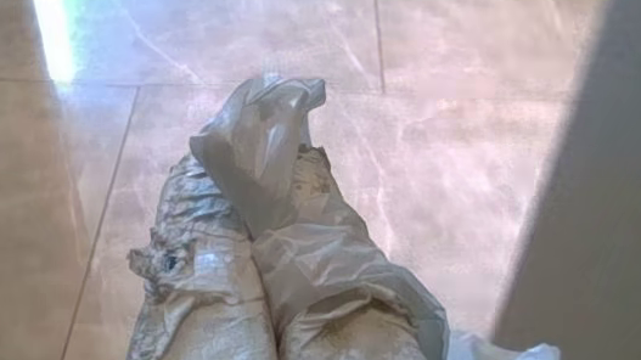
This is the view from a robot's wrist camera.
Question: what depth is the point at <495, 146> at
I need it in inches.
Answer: 51.4 inches

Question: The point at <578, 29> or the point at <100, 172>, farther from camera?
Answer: the point at <578, 29>

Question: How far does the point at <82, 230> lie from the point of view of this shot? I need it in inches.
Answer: 43.5 inches

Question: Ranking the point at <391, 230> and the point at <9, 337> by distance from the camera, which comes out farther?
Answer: the point at <391, 230>

